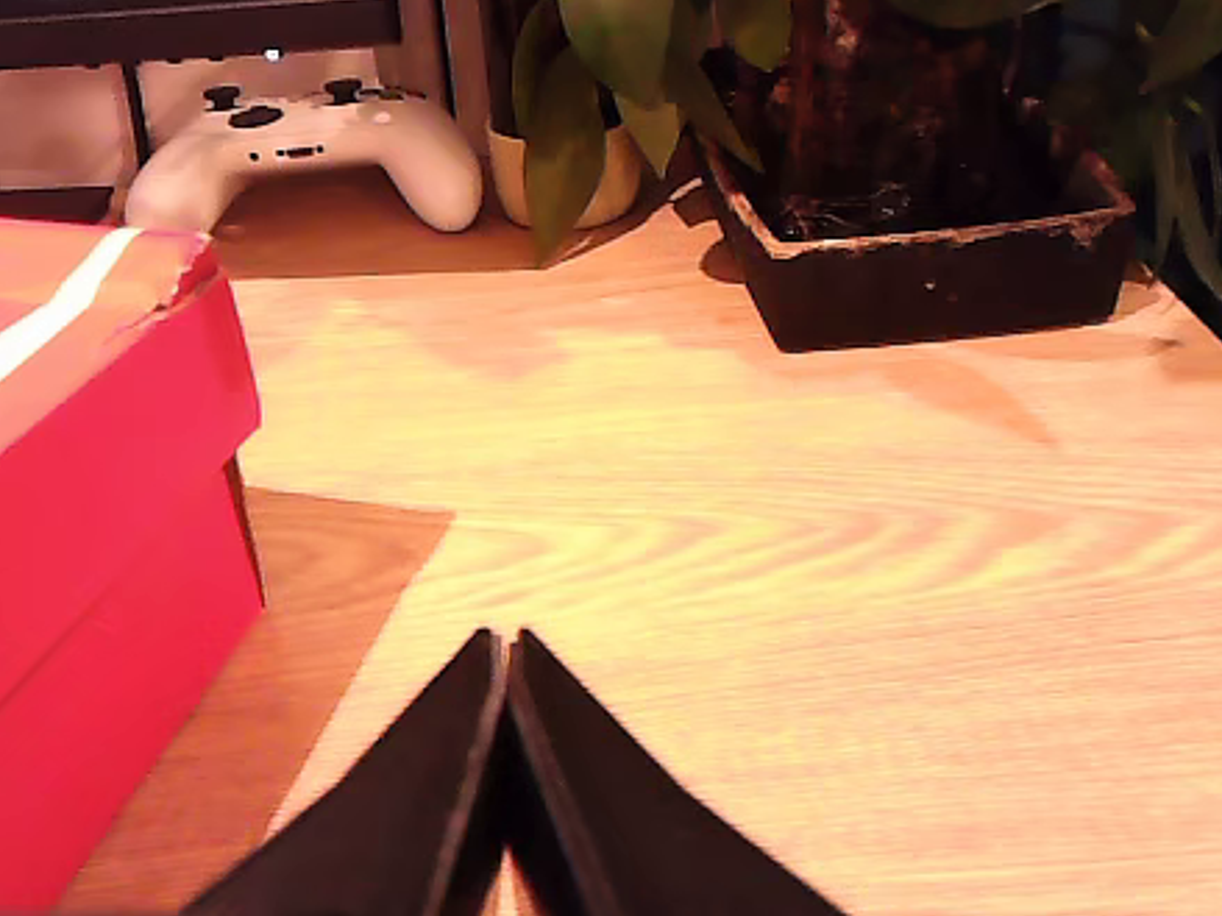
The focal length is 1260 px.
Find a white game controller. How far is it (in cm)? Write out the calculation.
Position in the image: (352, 126)
Opposite edges: (154, 154), (471, 154)
Size in the image = 471 − 154 = 317 px
Real size ≈ 14.1 cm
Distance from the camera = focal length × real size / size in the image = 1260 × 14.1 / 317 = 56.0 cm
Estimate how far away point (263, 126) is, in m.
0.567
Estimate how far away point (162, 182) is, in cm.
55.4
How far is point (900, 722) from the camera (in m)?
0.294
